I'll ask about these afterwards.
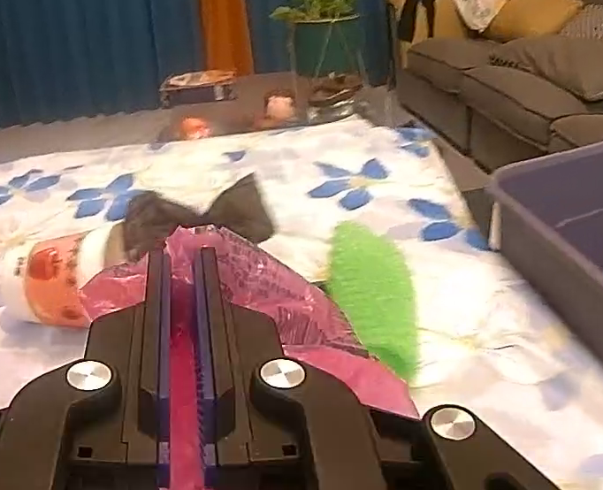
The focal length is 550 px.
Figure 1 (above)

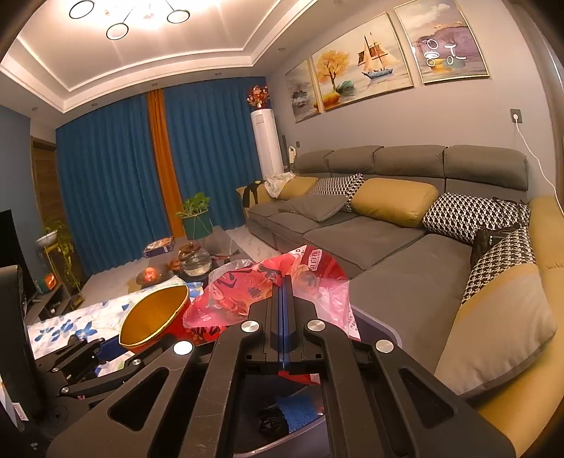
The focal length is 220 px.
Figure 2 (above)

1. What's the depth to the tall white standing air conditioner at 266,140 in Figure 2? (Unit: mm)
Around 3038 mm
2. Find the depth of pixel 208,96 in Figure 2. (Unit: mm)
Around 2780 mm
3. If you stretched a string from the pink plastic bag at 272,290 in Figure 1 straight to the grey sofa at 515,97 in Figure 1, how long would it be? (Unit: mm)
Around 1746 mm
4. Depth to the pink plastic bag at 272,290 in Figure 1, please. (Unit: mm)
Around 139 mm
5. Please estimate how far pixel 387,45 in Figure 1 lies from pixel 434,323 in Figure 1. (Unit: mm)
Around 2923 mm
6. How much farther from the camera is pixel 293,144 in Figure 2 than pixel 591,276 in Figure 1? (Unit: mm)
2854 mm
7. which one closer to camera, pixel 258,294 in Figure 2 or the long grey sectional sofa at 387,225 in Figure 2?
Pixel 258,294 in Figure 2
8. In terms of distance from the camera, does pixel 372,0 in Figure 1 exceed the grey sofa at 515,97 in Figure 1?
Yes
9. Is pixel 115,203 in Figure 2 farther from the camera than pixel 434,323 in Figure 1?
Yes
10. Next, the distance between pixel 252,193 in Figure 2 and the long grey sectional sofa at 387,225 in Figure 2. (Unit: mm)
Around 1782 mm
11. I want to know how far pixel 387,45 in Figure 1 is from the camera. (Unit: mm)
Around 2982 mm
